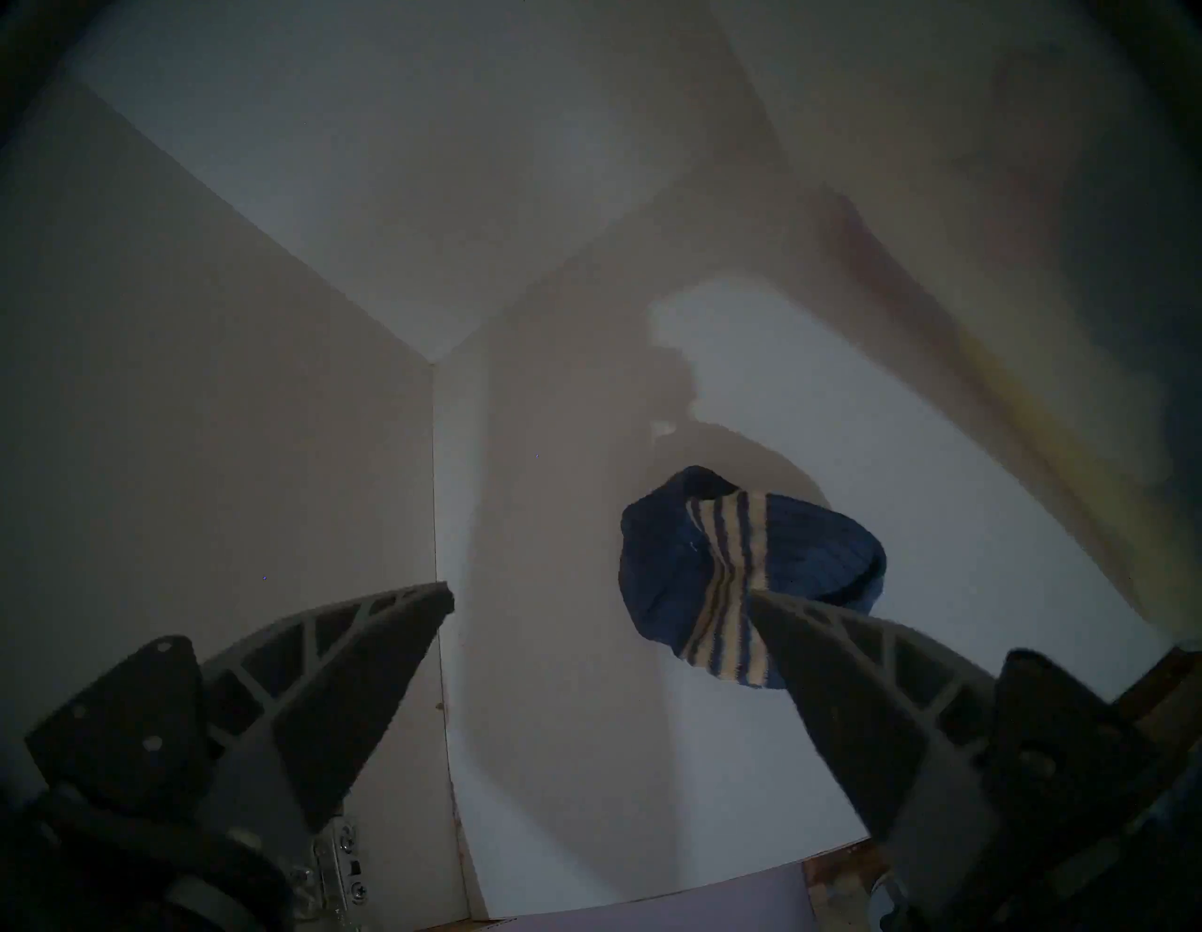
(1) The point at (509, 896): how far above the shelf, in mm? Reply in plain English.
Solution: The point at (509, 896) is 0 mm above the shelf.
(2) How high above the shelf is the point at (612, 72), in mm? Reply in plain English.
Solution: Measured up from the shelf, the point at (612, 72) is at 120 mm.
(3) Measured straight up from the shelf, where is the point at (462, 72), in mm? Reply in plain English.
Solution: Measured up from the shelf, the point at (462, 72) is at 201 mm.
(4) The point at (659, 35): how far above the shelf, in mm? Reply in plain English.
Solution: The point at (659, 35) is 123 mm above the shelf.
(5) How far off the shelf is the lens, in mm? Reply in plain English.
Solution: The camera is 244 mm above the shelf.
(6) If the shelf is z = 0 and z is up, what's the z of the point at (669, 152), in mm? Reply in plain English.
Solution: The point at (669, 152) is 26 mm above the shelf.
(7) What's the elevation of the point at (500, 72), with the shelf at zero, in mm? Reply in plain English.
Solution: Measured up from the shelf, the point at (500, 72) is at 180 mm.
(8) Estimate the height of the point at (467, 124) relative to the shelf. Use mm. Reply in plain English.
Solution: Measured up from the shelf, the point at (467, 124) is at 166 mm.
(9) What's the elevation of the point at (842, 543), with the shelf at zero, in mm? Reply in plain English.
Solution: Measured up from the shelf, the point at (842, 543) is at 50 mm.
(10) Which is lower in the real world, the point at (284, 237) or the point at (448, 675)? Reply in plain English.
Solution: Of the point at (284, 237) and the point at (448, 675), the point at (448, 675) is lower.
